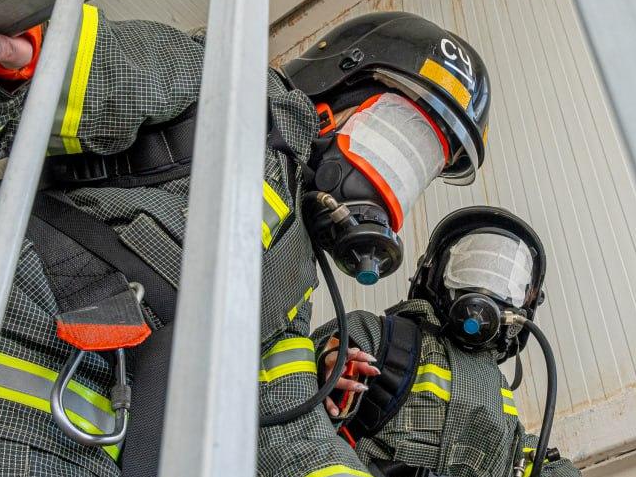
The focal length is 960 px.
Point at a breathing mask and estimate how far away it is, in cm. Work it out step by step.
Pixel: (370, 181)
Opposite edges: (342, 270), (398, 94)
Size in pixels = √((398 − 342)² + (270 − 94)²) = 185 px
True size ≈ 28.4 cm
Depth = focal length × true size / size in pixels = 960 × 28.4 / 185 = 147.4 cm
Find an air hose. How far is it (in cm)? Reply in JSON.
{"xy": [543, 428], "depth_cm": 174.7}
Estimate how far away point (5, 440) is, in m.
0.980
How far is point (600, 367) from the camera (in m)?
2.341
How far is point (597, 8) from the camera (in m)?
0.586
